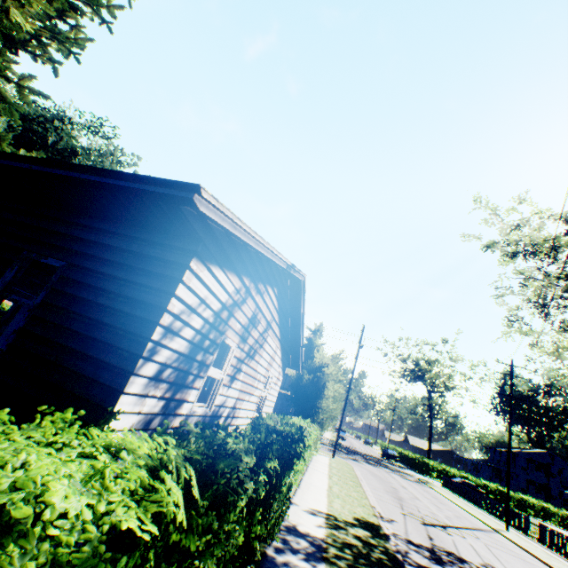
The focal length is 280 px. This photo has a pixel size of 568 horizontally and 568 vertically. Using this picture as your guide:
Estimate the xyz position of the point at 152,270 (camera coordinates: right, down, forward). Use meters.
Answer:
(-2.01, -0.21, 4.34)

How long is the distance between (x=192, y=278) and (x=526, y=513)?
61704mm

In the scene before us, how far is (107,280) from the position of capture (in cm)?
438

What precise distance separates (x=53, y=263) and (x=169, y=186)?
2.97 m

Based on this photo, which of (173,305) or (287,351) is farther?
(287,351)

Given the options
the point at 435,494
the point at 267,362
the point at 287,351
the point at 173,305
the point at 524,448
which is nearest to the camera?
the point at 173,305

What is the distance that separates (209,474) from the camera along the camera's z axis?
3.04 m

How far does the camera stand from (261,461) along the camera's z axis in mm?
4117

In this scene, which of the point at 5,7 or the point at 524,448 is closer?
the point at 5,7

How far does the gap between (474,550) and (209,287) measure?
15.5 m

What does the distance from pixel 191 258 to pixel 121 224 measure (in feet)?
5.20

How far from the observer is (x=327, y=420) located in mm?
17297

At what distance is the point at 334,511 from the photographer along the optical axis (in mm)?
9531

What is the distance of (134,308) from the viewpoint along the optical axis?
4090 mm

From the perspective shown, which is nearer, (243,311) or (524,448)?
(243,311)

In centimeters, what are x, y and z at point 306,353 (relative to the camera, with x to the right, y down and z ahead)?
(607, 1869, 7619)

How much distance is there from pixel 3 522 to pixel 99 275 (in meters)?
3.76

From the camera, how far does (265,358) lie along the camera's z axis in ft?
31.4

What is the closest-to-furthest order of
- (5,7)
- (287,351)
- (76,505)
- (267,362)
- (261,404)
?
(76,505) < (5,7) < (267,362) < (261,404) < (287,351)

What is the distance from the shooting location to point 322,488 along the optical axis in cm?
1211

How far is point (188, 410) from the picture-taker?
5312mm

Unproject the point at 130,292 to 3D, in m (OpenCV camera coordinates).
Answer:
(-2.27, 0.13, 4.22)

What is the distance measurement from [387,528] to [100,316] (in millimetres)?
12235
